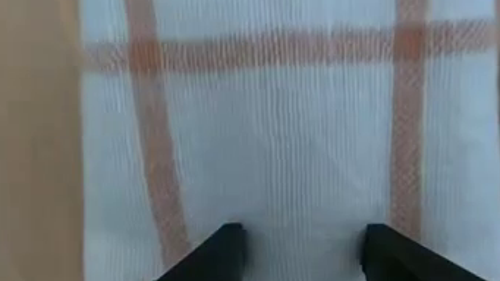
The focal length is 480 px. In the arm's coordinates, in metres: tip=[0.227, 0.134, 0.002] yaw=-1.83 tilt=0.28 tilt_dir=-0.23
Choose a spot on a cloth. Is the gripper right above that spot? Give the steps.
Cloth: pixel (295, 180)
Going straight down, the gripper lands at: (304, 239)
Error right in the image: about -0.003 m
Error up in the image: about 0.015 m
Image right, in the arm's axes = (cos(yaw), sin(yaw)) = (cos(-1.83), sin(-1.83)) = (-0.256, -0.967)
Image up, in the arm's axes = (-sin(yaw), cos(yaw)) = (0.967, -0.256)
Move = error right * image right + error up * image up = -0.003 * (-0.256, -0.967) + 0.015 * (0.967, -0.256) = (0.015, -0.001) m
New position = tip + move = (0.227, 0.134) + (0.015, -0.001) = (0.242, 0.133) m
Distance to move = sqrt(0.015^2 + (-0.001)^2) = 0.015 m
Lined up (within 0.02 m)? 0.015 < 0.02, so yes
